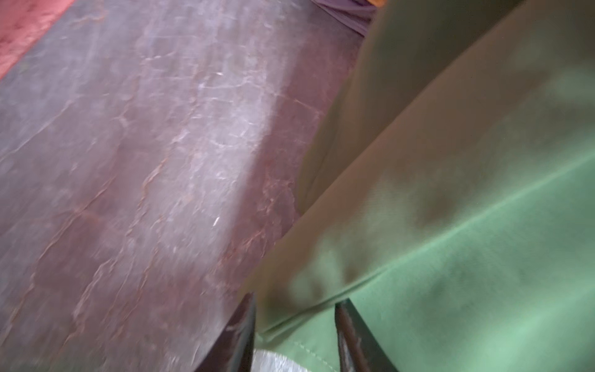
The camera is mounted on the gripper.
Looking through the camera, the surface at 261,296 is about 10.4 cm away.
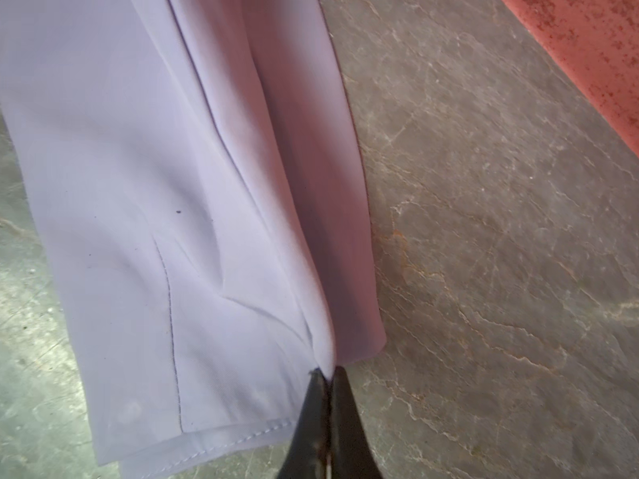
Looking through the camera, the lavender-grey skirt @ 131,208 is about 16.2 cm away.
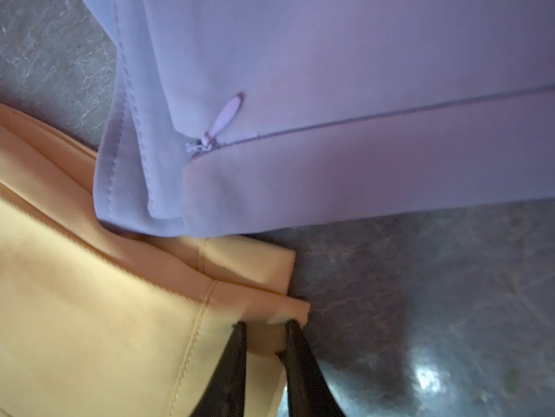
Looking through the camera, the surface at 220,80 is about 7.8 cm away.
